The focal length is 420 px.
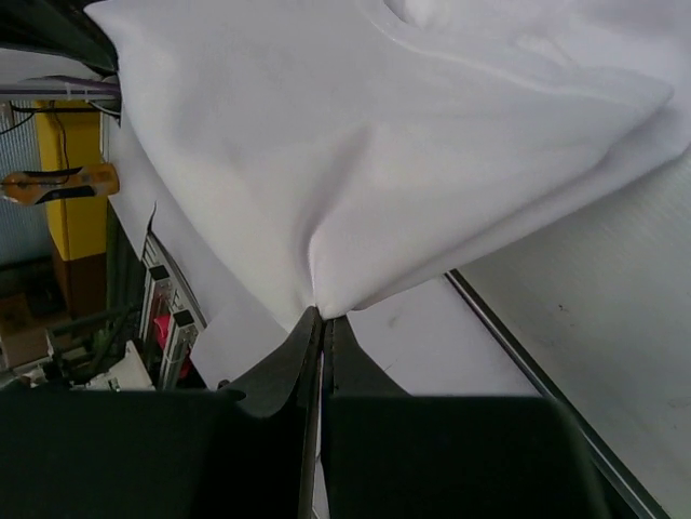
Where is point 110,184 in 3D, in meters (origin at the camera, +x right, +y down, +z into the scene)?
(-0.502, -0.174, 0.895)

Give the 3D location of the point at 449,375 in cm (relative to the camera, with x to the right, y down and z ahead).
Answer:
(8.6, 9.1, 35.2)

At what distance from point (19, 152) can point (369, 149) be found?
53.92 inches

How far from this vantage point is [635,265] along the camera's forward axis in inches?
9.28

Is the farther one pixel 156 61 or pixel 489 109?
pixel 489 109

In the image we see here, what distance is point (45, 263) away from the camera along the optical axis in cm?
253.6

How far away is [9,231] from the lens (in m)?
2.299

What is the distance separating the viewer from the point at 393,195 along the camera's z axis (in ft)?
0.560

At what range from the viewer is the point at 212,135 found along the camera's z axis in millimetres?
171

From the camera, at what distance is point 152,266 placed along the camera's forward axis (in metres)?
0.869

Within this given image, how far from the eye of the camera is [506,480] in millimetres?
30

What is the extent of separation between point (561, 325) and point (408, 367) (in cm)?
14.9

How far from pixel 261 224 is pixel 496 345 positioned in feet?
0.732

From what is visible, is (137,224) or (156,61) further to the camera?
(137,224)

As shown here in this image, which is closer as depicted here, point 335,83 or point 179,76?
point 179,76

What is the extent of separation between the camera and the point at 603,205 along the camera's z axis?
24.0 cm

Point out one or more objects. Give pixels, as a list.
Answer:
- cloth (400, 141)

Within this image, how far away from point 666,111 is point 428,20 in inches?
6.16
